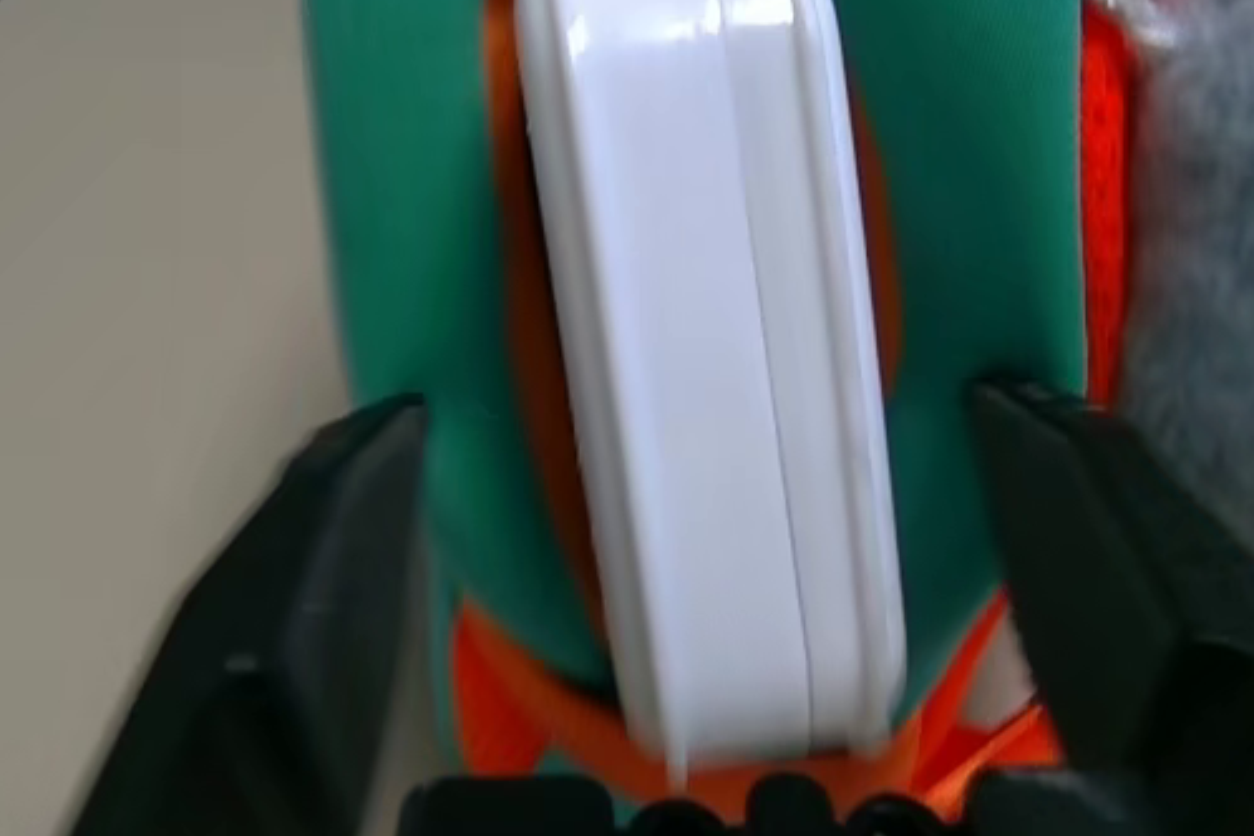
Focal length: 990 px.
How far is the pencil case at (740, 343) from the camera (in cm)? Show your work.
Actual span ≈ 3.4 cm
Endpoints: (565, 369), (873, 324)
Span in pixels = √((873 − 565)² + (369 − 324)²) = 311 px
Depth = focal length × actual span ÷ span in pixels = 990 × 3.4 ÷ 311 = 10.8 cm
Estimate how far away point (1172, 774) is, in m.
0.081
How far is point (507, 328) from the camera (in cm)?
12.1
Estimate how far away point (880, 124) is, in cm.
10.9
